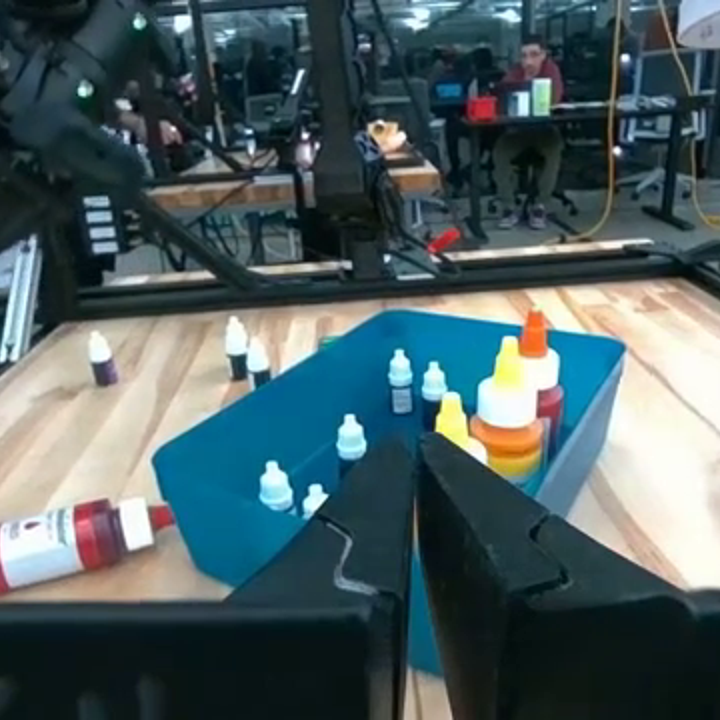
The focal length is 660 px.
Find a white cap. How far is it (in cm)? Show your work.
Pixel: (135, 517)
Endpoints: (130, 498), (141, 549)
Span in pixels = sqrt((141 - 130)**2 + (549 - 498)**2) = 52 px
Actual span ~ 2.8 cm
Depth = focal length * actual span / span in pixels = 660 * 2.8 / 52 = 35.5 cm
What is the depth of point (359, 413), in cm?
48.5
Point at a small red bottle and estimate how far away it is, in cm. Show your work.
Pixel: (19, 553)
Endpoints: (55, 511), (70, 573)
Span in pixels = sqrt((70 - 55)**2 + (573 - 511)**2) = 64 px
Actual span ~ 3.3 cm
Depth = focal length * actual span / span in pixels = 660 * 3.3 / 64 = 34.0 cm
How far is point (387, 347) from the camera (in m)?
0.511
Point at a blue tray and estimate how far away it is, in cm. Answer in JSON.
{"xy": [277, 427], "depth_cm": 40.9}
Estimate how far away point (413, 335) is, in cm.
50.3
